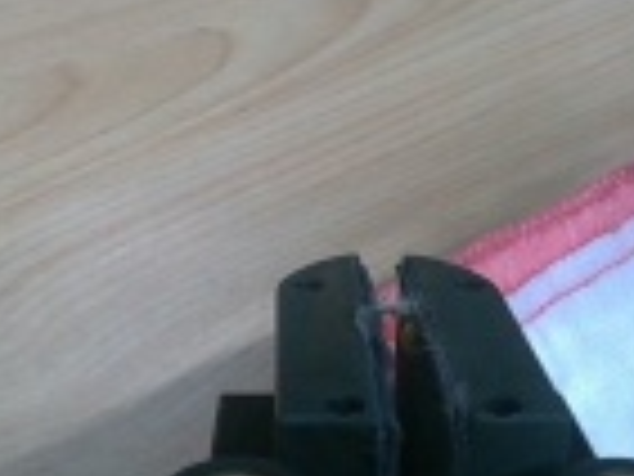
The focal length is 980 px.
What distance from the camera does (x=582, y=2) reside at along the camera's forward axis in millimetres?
313

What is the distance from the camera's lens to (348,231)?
0.219 meters

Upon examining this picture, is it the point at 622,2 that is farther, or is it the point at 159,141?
the point at 622,2

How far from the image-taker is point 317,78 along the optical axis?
24.7 centimetres

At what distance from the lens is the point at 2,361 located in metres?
0.172

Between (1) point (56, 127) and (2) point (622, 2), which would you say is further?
(2) point (622, 2)

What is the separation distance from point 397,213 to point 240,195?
0.038 m

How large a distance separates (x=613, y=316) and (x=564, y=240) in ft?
0.052

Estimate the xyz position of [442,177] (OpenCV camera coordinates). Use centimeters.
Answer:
(3.0, -1.4, 24.1)

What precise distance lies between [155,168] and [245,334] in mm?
44

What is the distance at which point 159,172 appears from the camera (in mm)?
211

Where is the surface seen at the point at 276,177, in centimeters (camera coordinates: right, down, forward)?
(-0.9, -1.3, 22.2)

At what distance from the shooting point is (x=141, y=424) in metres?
0.173

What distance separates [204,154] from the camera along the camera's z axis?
0.717 feet

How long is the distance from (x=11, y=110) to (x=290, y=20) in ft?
0.269

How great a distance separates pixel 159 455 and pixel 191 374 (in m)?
0.018

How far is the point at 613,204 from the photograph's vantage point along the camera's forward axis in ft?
0.546

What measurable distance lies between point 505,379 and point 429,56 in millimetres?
196

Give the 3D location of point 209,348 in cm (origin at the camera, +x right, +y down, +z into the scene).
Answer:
(-2.1, 2.2, 18.8)

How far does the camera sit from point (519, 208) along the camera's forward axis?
0.243 m
